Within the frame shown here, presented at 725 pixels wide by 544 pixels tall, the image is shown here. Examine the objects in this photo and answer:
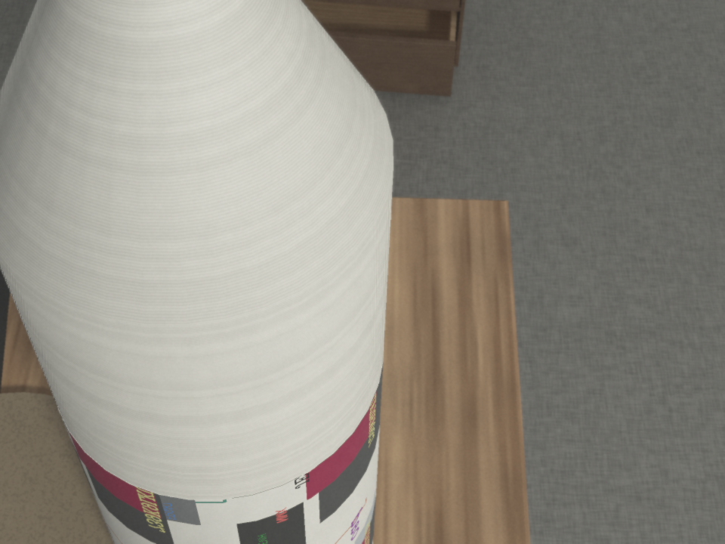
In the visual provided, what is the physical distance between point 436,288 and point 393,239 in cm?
3.3

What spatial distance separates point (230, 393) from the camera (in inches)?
9.28

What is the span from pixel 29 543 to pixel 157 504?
16.9cm

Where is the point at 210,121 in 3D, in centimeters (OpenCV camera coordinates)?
(-2.7, -2.6, 19.7)

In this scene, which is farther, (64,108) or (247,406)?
(247,406)

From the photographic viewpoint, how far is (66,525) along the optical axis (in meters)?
0.430

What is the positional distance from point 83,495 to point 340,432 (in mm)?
196

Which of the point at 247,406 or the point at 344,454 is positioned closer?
the point at 247,406

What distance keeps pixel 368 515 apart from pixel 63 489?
147mm

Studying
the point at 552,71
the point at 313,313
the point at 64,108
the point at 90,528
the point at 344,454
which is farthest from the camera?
the point at 552,71

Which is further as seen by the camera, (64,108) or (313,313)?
(313,313)

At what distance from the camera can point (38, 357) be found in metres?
0.257

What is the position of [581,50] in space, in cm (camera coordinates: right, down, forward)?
(38.4, -38.8, 197.0)

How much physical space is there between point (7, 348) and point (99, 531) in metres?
0.099

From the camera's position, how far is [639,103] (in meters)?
1.895

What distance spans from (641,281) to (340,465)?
4.746 feet

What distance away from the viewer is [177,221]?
204 millimetres

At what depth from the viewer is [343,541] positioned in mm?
335

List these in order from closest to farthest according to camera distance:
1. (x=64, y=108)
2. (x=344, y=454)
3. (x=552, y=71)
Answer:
(x=64, y=108) < (x=344, y=454) < (x=552, y=71)

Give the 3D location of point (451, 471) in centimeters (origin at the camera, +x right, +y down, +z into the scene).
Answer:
(3.6, 8.0, 45.1)

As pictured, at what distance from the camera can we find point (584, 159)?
1.818m

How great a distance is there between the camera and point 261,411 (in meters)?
0.246

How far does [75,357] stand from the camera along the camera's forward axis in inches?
9.18
